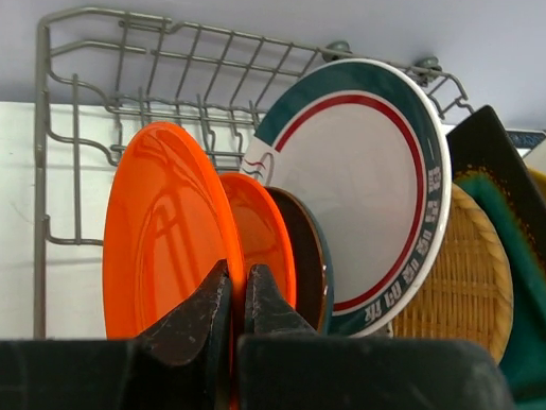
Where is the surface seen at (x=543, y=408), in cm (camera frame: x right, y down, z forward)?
(15.2, 11.4, 23.1)

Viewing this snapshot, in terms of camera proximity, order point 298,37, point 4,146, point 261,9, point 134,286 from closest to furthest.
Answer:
point 134,286 < point 4,146 < point 261,9 < point 298,37

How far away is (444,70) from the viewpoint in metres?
0.517

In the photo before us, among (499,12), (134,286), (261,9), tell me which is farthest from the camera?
(499,12)

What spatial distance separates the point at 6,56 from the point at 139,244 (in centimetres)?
22.6

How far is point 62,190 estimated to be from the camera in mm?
334

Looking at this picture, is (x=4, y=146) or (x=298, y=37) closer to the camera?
(x=4, y=146)

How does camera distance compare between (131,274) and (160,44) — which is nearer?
(131,274)

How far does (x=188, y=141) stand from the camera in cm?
15.7

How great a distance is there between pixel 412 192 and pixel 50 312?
10.31 inches

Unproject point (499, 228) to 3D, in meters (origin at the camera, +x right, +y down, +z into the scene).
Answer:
(0.137, 0.015, 0.255)

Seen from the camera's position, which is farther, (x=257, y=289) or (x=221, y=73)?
(x=221, y=73)

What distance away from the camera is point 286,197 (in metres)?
0.271

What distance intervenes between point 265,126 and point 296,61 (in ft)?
0.333

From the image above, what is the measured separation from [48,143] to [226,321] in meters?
0.318

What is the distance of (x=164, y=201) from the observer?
0.650 ft

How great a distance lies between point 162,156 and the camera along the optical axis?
189 millimetres

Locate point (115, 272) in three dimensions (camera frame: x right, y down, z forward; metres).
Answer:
(-0.088, 0.038, 0.228)

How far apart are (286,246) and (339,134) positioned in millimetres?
123

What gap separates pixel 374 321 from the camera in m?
0.242

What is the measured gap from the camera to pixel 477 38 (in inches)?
18.95

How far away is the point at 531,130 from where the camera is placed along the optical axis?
28.28 inches

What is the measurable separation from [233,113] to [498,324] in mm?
315
